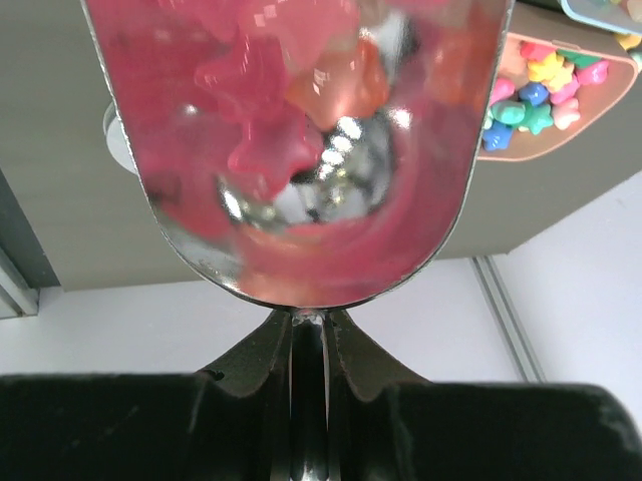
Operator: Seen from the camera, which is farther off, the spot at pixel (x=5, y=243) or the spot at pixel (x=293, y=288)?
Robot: spot at pixel (x=5, y=243)
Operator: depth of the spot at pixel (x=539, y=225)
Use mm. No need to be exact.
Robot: 636
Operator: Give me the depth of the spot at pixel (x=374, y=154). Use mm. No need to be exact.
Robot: 115
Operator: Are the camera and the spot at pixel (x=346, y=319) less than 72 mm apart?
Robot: No
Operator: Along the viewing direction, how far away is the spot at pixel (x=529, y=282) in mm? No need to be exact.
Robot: 702
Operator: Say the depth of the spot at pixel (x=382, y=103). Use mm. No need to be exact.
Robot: 109
